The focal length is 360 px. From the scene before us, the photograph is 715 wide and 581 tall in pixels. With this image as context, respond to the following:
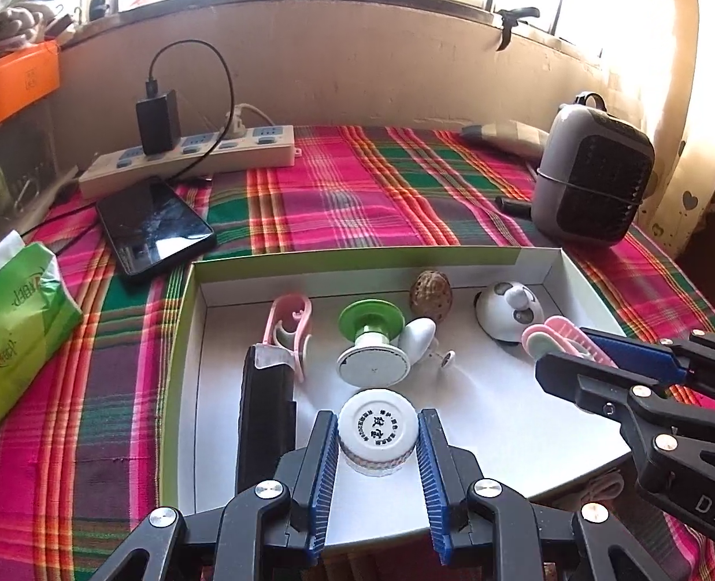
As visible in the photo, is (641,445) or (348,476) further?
(348,476)

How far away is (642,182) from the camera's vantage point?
0.812ft

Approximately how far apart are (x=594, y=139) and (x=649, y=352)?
20.7 centimetres

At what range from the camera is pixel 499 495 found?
0.224 ft

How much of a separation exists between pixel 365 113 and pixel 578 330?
0.474 meters

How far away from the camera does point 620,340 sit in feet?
0.404

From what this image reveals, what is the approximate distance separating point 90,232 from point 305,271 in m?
0.235

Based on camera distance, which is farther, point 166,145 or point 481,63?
point 481,63

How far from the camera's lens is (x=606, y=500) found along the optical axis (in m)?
0.127

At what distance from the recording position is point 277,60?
41.8cm

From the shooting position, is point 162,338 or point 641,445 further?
point 162,338

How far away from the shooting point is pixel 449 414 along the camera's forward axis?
0.539ft

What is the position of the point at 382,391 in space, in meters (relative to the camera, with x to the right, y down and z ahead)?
(0.009, 0.034, 0.117)

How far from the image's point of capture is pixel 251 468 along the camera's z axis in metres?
0.111

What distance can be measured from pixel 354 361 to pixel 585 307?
0.523ft

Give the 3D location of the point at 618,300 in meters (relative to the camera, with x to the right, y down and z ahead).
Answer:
(0.223, 0.002, 0.247)

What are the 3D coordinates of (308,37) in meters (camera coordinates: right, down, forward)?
(-0.072, -0.356, 0.405)

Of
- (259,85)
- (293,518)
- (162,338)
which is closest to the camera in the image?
(293,518)

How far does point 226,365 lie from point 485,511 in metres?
0.147

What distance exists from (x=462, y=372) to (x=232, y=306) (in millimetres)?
137

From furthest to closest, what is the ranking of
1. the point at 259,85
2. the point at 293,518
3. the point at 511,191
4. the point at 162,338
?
the point at 259,85, the point at 511,191, the point at 162,338, the point at 293,518

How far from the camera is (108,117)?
0.378 m

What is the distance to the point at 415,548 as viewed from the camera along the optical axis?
11.7 centimetres
